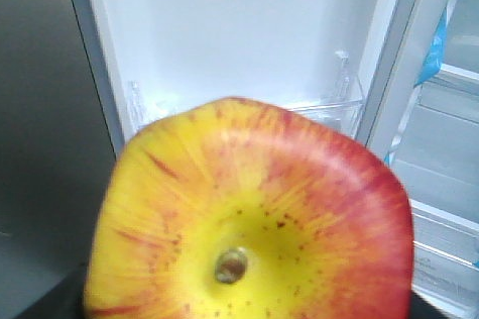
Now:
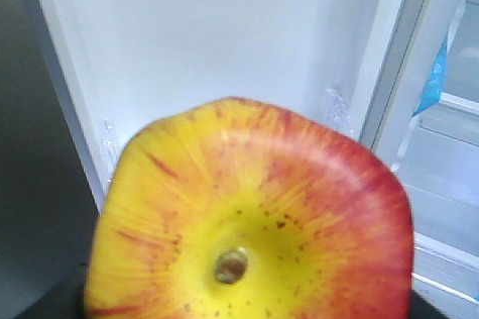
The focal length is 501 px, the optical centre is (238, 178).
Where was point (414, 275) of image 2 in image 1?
[416, 244]
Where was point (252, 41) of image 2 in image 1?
[269, 4]
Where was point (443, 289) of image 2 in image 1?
[443, 256]
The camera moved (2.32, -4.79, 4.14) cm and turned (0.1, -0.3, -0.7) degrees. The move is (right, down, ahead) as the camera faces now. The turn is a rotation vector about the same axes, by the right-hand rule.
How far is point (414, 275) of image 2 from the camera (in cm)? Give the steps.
Match in image 1: (416, 244)
Lens distortion: small
Without the rotation = (416, 244) rotated by (-0.1, 0.3, 0.7) degrees = (418, 247)
Shift in y = 247 - 275 = -28 px
Pixels from centre = 247 - 178 = 69 px
Depth = (focal length · move down - pixels from centre · move ahead) / shift = (501 · (-4.79) - 69 · 4.14) / (-28) = (-2399.79 - 285.66) / (-28) = -2685.45 / (-28) = 95.9 cm
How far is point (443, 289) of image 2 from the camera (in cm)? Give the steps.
Match in image 1: (443, 256)
Lens distortion: small
Without the rotation = (443, 256) rotated by (-0.1, 0.3, 0.7) degrees = (445, 260)
Shift in y = 260 - 289 = -29 px
Pixels from centre = 260 - 178 = 82 px
Depth = (focal length · move down - pixels from centre · move ahead) / shift = (501 · (-4.79) - 82 · 4.14) / (-29) = (-2399.79 - 339.48) / (-29) = -2739.27 / (-29) = 94.5 cm
